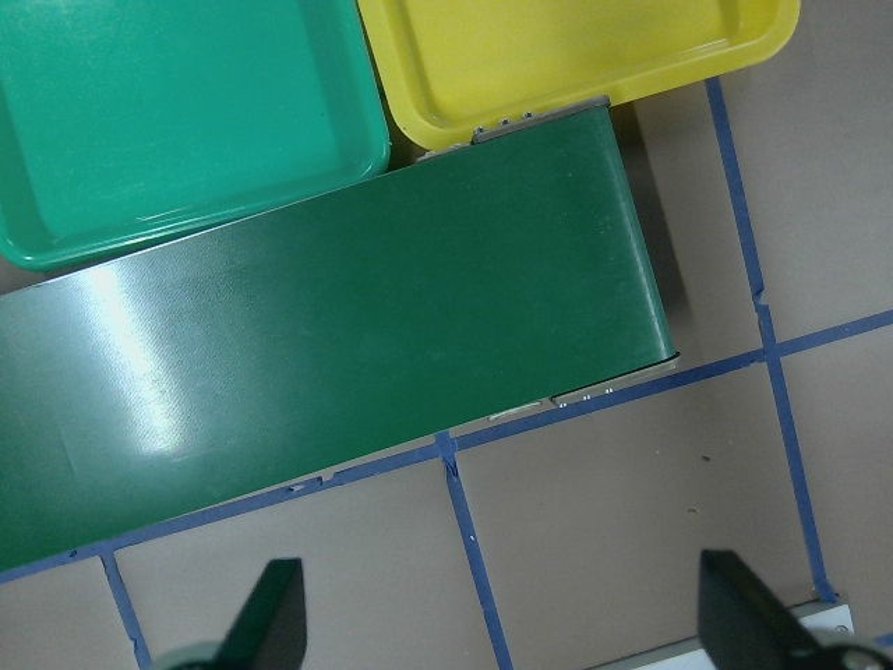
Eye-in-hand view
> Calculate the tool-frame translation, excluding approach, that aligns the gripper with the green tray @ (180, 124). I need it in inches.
left 7.3, up 6.4
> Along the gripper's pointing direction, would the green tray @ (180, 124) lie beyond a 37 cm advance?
no
